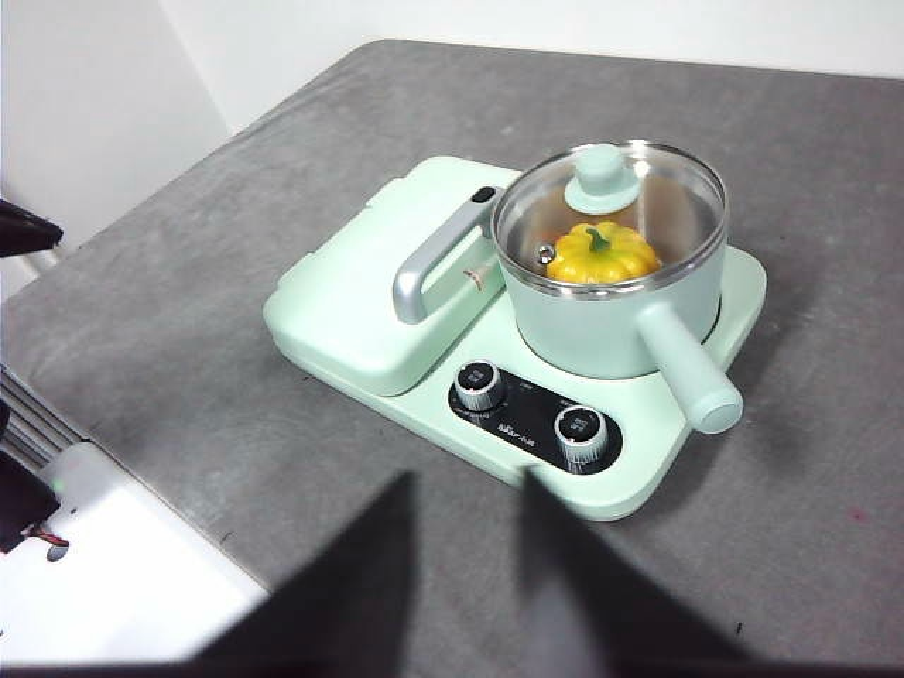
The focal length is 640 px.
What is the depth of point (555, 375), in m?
0.466
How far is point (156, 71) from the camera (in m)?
1.442
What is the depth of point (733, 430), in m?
0.464
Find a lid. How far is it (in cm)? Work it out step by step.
Location: (654, 189)
Opposite edges: (493, 229), (726, 208)
Size in pixels = √((726 − 493)² + (229 − 208)²) = 234 px
Real size ≈ 15.4 cm
Distance = focal length × real size ÷ size in pixels = 640 × 15.4 ÷ 234 = 42.1 cm
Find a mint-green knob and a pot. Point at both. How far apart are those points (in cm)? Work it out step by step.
Mint-green knob: pixel (603, 187), depth ≈ 41.3 cm
Pot: pixel (641, 325), depth ≈ 40.0 cm
Difference in the image plane ≈ 9.2 cm
Depth difference = 41.3 − 40.0 = 1.3 cm
Distance = √(difference in the image plane² + depth difference²) = √(9.2² + 1.3²) = 9.3 cm
